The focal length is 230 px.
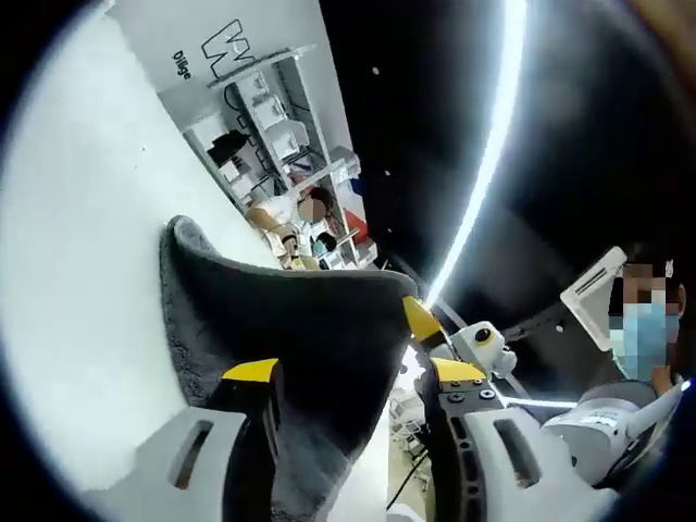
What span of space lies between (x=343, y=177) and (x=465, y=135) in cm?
189.7

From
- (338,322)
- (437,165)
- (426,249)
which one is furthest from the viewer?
(426,249)

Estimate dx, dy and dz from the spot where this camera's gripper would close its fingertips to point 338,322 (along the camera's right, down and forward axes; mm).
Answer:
(-9, 8, 86)

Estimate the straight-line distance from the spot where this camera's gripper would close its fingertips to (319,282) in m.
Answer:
0.091

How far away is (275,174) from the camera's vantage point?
312.5 cm

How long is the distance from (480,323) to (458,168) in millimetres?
2870

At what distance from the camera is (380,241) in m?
6.023

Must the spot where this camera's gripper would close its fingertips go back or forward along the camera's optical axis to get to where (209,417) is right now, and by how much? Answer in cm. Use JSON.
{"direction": "back", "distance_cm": 7.2}

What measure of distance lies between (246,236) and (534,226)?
2.962 m

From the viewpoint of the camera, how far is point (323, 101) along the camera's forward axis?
2.808 m

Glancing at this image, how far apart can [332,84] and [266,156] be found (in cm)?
145.1

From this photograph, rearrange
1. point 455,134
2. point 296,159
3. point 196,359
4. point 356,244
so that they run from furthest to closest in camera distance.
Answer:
1. point 356,244
2. point 296,159
3. point 455,134
4. point 196,359

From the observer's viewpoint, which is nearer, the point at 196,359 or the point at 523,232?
the point at 196,359

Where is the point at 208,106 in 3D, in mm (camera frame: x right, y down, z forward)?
(-1174, -1263, 1288)

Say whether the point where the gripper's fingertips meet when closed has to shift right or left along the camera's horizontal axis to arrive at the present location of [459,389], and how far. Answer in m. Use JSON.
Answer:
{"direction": "right", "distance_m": 0.048}

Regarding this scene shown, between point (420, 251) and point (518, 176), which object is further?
point (420, 251)

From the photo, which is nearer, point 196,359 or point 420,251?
point 196,359

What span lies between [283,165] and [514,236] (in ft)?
10.174

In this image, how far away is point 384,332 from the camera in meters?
0.219

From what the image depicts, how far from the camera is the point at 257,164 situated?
2.980 m

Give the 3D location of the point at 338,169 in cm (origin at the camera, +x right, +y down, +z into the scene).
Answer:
(-18.6, -132.2, 315.6)

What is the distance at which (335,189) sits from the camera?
3345 mm

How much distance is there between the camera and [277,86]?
2.160m

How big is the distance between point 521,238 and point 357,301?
3.163 meters

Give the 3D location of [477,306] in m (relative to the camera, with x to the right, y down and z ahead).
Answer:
(2.667, 0.968, 4.266)

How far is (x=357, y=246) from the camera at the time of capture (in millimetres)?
5659

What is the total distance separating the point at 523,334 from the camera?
10.862 ft
